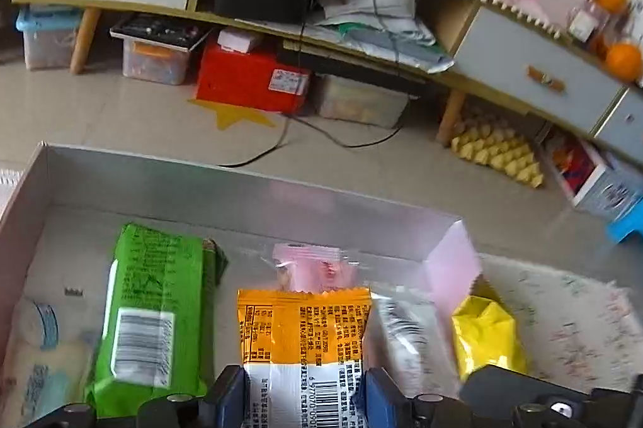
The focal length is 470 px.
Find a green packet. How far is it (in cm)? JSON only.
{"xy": [155, 348], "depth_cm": 16.2}
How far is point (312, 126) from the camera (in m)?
0.974
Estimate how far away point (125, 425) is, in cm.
9.1
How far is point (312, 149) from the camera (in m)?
0.924
